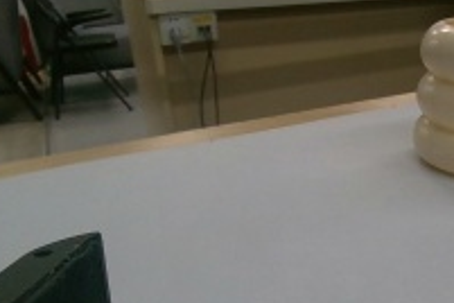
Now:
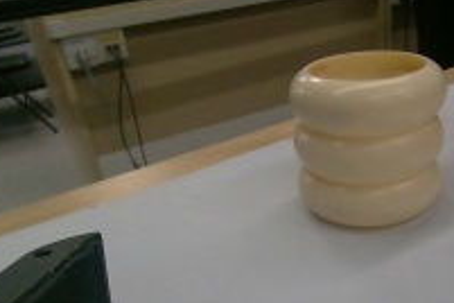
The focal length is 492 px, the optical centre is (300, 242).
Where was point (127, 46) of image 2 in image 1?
[218, 29]
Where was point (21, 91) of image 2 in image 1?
[104, 69]
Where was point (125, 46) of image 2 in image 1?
[216, 29]
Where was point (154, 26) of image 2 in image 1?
[245, 12]
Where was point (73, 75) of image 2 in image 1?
[164, 51]
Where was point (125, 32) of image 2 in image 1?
[218, 16]
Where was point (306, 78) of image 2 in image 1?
[438, 30]
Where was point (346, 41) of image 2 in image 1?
hidden
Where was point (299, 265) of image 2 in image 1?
[411, 202]
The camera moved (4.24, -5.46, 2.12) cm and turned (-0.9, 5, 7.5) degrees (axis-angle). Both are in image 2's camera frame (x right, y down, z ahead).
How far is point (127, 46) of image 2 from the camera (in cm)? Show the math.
Same point in image 1: (218, 29)
Lens distortion: small
Without the rotation = (218, 29) rotated by (0.9, -5, -7.5) degrees = (144, 31)
Parallax in x = 144 - 127 = 17 px
Pixels from centre = 144 - 300 = -156 px
Depth = (focal length · move right - pixels from centre · move ahead) / parallax = (492 · 4.24 - (-156) · 2.12) / 17 = (2086.08 - (-330.72)) / 17 = 2416.8 / 17 = 142.2 cm
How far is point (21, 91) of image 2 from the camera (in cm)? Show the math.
Same point in image 1: (104, 69)
Lens distortion: small
Without the rotation = (104, 69) rotated by (0.9, -5, -7.5) degrees = (28, 84)
Parallax in x = 28 - 21 = 7 px, too small to triangulate
Estimated depth ≈ 308.3 cm
